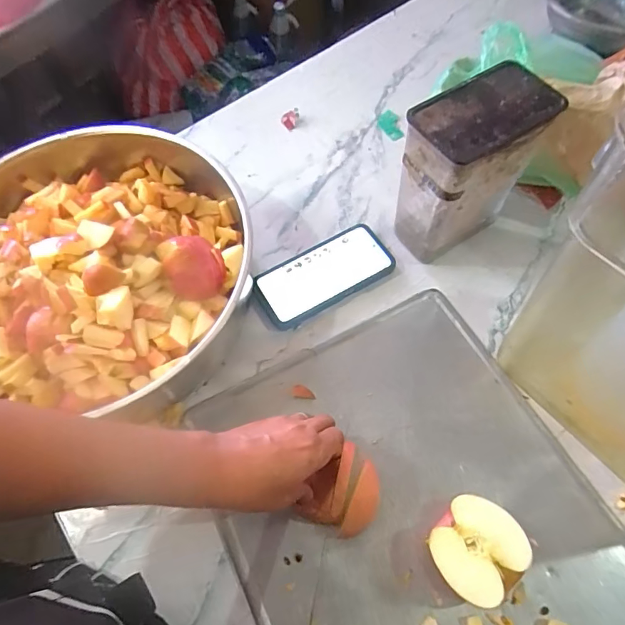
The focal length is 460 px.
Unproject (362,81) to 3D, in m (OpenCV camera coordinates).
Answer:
(0.083, -0.385, 0.768)

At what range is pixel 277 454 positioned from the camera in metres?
0.359

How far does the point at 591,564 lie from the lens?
0.413 meters

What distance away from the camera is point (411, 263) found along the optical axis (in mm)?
577

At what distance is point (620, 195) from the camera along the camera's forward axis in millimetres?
391

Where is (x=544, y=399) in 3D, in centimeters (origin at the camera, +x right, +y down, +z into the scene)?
(24.5, 9.2, 48.7)

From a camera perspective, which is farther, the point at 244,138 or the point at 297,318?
the point at 244,138

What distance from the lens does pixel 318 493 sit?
40.6cm

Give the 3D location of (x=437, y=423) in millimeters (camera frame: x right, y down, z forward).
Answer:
(132, 118, 488)

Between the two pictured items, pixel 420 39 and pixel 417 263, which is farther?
pixel 420 39

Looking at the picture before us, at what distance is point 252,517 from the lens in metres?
0.445

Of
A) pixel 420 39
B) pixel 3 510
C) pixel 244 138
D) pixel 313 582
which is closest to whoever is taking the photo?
pixel 3 510

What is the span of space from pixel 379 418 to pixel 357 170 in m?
0.366

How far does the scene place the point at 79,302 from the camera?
445 mm

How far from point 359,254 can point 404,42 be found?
464 millimetres

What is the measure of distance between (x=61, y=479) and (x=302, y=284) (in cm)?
33.3

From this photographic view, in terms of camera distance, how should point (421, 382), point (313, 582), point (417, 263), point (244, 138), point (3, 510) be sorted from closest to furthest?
point (3, 510) → point (313, 582) → point (421, 382) → point (417, 263) → point (244, 138)

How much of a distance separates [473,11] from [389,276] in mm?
587

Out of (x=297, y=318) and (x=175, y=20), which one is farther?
(x=175, y=20)

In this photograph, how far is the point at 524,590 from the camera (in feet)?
1.342

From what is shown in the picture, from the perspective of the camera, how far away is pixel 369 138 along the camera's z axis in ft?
2.294

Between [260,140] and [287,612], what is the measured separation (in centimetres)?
59.8

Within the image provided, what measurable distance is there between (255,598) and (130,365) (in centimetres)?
24.8
